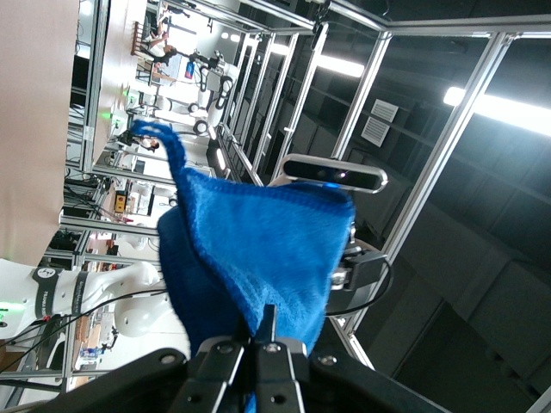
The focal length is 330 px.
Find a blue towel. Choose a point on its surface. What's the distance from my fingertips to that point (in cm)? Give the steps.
Where the fingertips would meet: at (257, 336), depth ≈ 16.4 cm
Blue towel: at (245, 247), depth ≈ 17.6 cm
Forward = object depth − fingertip depth = 17.6 − 16.4 = 1.2 cm
Right of the fingertips ≈ -0.7 cm
Down from the fingertips ≈ -4.3 cm
Distance = √(forward² + right² + down²) = √(1.2² + (-0.7)² + (-4.3)²) = 4.5 cm
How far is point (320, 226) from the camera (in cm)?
19.9
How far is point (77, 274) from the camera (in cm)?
81.5
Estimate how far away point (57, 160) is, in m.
1.17
